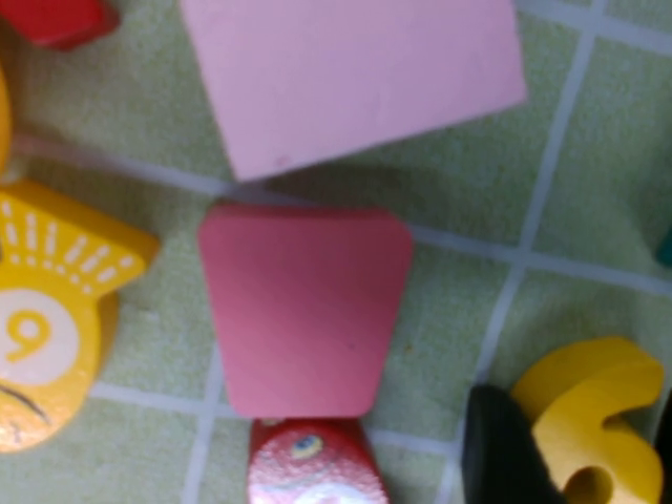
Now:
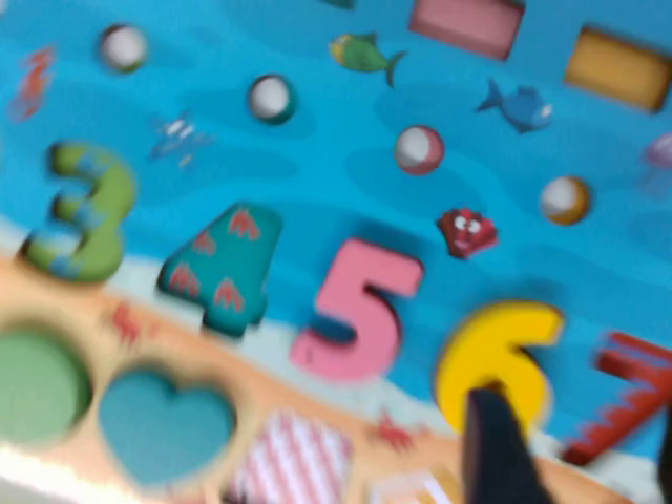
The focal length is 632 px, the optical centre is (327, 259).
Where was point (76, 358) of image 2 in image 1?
out of view
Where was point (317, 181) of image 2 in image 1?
out of view
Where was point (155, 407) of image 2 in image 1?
out of view
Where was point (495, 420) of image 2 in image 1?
on the gripper
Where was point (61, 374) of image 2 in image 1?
out of view
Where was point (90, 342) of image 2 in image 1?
out of view
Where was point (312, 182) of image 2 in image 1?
out of view
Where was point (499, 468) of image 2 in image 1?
on the gripper
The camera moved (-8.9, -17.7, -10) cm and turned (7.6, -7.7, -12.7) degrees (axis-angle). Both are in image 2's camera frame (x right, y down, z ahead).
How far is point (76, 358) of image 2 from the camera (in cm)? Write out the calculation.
Match in image 1: out of view, so can't triangulate
Estimated depth ≈ 19.2 cm
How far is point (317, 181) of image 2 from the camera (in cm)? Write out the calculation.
Match in image 1: out of view, so can't triangulate
Estimated depth ≈ 17.5 cm
